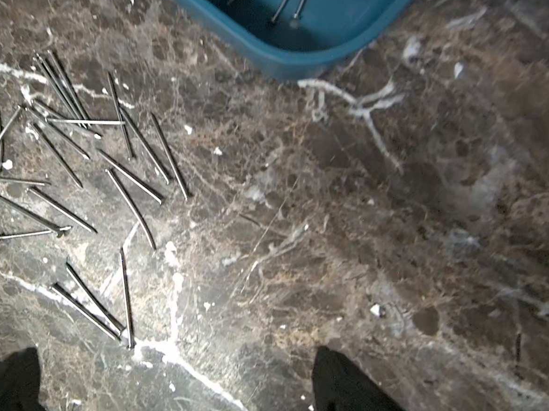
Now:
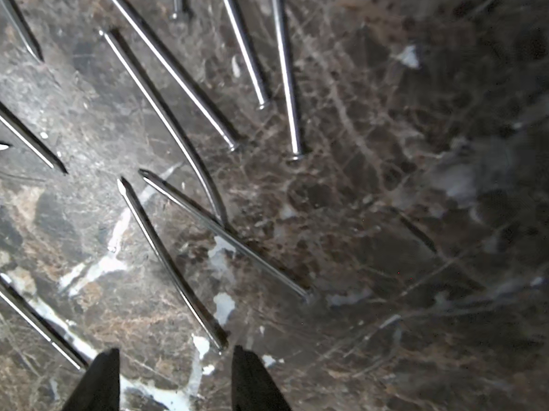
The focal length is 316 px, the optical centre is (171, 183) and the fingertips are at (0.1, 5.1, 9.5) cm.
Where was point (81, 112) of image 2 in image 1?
[100, 204]
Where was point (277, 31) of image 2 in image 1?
[167, 153]
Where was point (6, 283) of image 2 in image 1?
[74, 298]
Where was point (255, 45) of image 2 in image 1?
[161, 161]
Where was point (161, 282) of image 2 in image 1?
[147, 275]
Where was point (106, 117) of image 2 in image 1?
[110, 204]
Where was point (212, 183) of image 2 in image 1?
[158, 221]
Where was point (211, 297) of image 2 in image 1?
[171, 277]
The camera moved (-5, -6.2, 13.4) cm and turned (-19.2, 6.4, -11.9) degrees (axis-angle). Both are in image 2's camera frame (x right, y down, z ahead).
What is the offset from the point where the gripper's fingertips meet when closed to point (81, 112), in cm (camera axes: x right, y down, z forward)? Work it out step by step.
In image 1: (100, 204)
Lens distortion: small, but non-square pixels can throw off triangulation
Depth ≈ 11.4 cm
Right of the camera ≈ -3.3 cm
Down from the camera ≈ -2.4 cm
From the fingertips = (right, down, depth) − fingertips = (-3.3, -2.4, 11.4) − (0.1, 5.1, 9.5) = (-3.4, -7.5, 1.9) cm
Would closing now pinch that exact spot? no
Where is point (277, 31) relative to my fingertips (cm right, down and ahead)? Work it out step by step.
In image 1: (167, 153)
Lens distortion: small
With the camera's turn undone = (167, 153) rotated by (19.2, -6.4, 11.9) degrees = (148, 34)
Shift in x = 148 − 277 = -129 px
Pixels from centre = 148 − 171 = -23 px
Depth = (focal length × move right − pixels from centre × move ahead) ÷ shift = (316 × (-5) − (-23) × 13.4) ÷ (-129) = (-1580 − (-308.2)) ÷ (-129) = -1271.8 ÷ (-129) = 9.9 cm
Right of the camera ≈ 3.3 cm
Down from the camera ≈ -4.4 cm
From the fingertips = (right, down, depth) − fingertips = (3.3, -4.4, 9.9) − (0.1, 5.1, 9.5) = (3.2, -9.5, 0.4) cm
Would closing now pinch that exact spot? no
